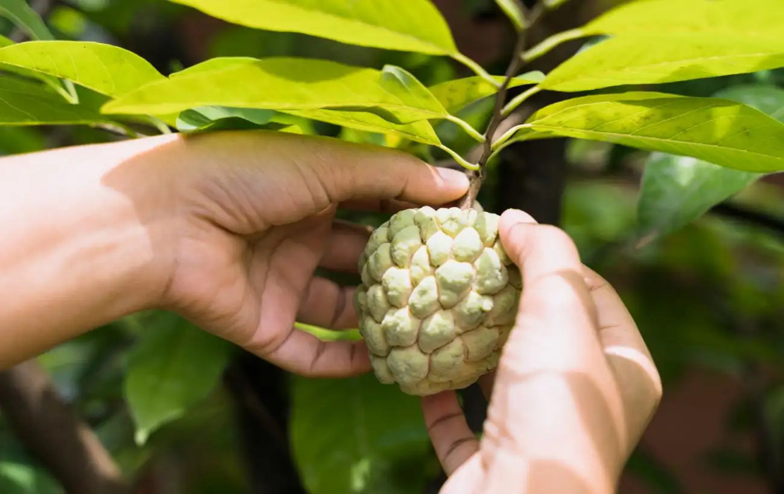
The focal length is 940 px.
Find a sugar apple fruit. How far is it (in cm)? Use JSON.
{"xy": [435, 297], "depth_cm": 39.0}
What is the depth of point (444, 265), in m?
0.390
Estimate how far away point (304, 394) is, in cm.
51.4
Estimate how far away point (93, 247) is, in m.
0.411
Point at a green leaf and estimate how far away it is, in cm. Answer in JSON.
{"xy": [276, 90], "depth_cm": 33.0}
